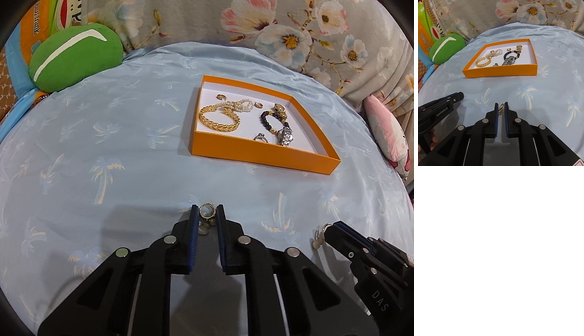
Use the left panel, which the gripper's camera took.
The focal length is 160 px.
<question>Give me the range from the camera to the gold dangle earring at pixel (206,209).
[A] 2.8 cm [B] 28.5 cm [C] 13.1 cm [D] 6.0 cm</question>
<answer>C</answer>
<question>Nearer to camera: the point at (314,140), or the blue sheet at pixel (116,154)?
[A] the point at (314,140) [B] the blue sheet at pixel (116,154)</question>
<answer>B</answer>
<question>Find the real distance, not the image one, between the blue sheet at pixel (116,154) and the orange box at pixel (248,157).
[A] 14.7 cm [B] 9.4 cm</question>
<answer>A</answer>
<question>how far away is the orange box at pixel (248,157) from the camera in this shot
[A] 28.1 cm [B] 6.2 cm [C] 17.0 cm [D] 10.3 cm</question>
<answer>C</answer>
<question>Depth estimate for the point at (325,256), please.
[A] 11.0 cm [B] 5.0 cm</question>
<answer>A</answer>
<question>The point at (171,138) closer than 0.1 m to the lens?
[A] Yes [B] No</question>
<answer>B</answer>
